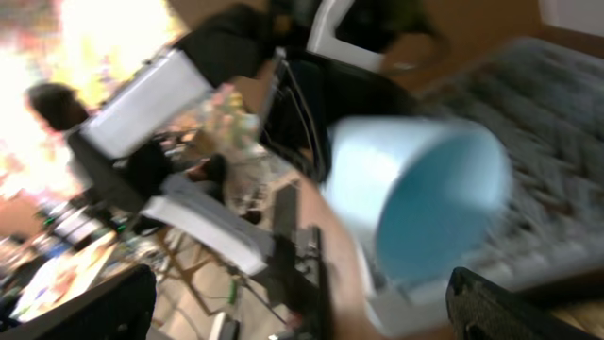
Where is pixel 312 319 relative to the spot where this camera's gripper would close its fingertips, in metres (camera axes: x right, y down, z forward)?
(0.023, 0.223, 0.429)

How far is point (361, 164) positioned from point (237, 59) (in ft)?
0.61

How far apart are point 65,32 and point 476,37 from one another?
8.606ft

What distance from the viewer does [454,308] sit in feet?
0.30

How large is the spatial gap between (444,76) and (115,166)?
0.79 metres

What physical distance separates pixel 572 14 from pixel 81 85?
2.88 meters

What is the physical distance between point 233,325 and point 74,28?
7.502 feet

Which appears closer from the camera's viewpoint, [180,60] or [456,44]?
[180,60]

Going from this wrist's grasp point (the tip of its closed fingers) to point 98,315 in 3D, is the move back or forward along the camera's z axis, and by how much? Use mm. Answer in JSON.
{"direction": "back", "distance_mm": 25}

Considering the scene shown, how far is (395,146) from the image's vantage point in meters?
0.13

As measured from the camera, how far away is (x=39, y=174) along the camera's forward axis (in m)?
2.77

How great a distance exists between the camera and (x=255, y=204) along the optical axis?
2.63 m

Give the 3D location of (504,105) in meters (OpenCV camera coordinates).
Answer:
(0.419, -0.131, 0.620)

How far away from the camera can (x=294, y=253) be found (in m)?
0.54

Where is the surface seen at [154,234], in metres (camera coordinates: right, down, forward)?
(-0.789, 0.356, 1.658)

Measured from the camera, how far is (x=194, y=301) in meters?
2.15

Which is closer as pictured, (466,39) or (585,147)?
(585,147)

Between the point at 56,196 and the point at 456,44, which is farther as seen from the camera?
the point at 56,196

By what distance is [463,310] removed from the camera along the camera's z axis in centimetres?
8.5

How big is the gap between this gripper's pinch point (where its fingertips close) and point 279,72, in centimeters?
13.6

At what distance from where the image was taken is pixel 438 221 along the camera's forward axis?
153 mm

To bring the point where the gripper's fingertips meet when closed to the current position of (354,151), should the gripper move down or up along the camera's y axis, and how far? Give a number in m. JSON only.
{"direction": "up", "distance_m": 0.044}

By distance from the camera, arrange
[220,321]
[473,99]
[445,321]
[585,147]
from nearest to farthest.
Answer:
1. [445,321]
2. [585,147]
3. [473,99]
4. [220,321]

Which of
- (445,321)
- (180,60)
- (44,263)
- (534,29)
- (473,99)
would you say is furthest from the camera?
(44,263)

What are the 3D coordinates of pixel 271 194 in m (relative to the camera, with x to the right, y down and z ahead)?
(-0.237, 0.210, 2.602)

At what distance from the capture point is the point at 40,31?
2.16m

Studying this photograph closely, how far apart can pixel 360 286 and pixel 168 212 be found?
35.6cm
